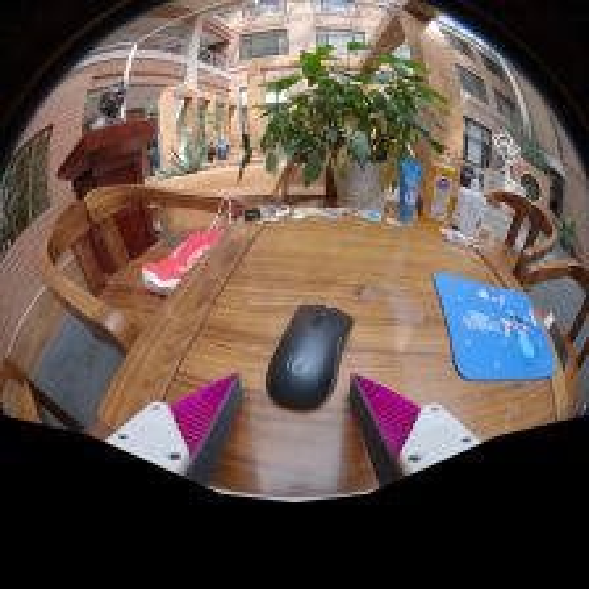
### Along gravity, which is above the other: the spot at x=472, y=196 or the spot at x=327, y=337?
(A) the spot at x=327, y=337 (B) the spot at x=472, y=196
B

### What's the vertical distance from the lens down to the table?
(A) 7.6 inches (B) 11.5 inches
A

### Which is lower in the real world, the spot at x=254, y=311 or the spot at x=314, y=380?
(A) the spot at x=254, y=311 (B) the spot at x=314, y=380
A

